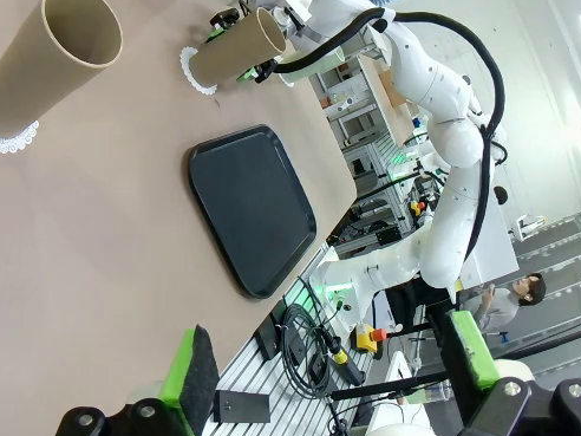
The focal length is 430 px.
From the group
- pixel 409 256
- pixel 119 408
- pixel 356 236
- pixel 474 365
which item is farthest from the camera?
pixel 356 236

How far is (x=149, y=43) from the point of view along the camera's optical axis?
2.037 ft

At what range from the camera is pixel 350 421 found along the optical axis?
1.092 meters

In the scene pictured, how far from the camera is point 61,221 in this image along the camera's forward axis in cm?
40.4

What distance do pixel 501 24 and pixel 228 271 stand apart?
15.988 feet

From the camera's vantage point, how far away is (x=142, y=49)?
0.603 metres

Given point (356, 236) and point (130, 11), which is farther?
point (356, 236)

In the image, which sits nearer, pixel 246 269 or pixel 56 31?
pixel 56 31

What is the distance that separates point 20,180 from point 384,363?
1314 mm

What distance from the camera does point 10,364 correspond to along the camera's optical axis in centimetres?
30.5

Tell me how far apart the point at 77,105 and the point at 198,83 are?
0.292 m

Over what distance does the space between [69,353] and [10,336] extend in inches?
2.57

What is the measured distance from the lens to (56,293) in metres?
0.373

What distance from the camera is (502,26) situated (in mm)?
4137

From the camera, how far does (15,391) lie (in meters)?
0.299

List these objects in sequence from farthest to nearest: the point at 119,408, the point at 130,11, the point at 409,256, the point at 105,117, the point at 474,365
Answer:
1. the point at 409,256
2. the point at 130,11
3. the point at 105,117
4. the point at 119,408
5. the point at 474,365

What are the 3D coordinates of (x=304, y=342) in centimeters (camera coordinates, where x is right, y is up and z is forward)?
(3.2, -30.2, 101.1)

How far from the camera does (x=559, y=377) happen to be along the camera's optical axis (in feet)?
9.700

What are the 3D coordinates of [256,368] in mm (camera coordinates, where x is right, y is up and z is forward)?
(-70, -309, 844)

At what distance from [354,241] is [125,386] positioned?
2.405 meters

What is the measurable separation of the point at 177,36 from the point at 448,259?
2.614ft

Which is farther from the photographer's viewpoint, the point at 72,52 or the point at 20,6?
the point at 20,6

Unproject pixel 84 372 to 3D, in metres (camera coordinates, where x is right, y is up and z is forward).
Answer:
(-0.203, -0.154, 0.370)
